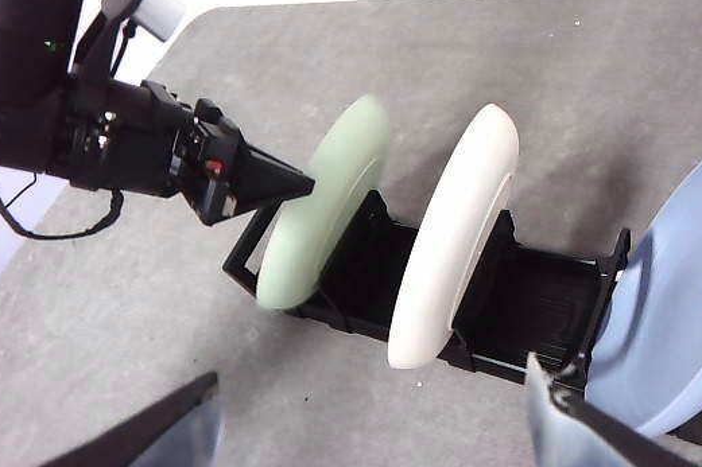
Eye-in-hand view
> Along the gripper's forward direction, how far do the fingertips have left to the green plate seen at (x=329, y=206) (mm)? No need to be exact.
Roughly 313 millimetres.
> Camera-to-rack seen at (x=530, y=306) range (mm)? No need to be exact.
Roughly 491 millimetres.
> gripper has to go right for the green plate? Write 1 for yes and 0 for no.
0
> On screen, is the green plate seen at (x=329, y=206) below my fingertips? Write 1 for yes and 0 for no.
0.
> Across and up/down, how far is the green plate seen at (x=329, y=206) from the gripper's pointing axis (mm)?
35 millimetres left; 43 millimetres down.
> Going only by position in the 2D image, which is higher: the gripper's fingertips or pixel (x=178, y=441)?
The gripper's fingertips.
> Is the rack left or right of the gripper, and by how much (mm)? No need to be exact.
123 millimetres right.
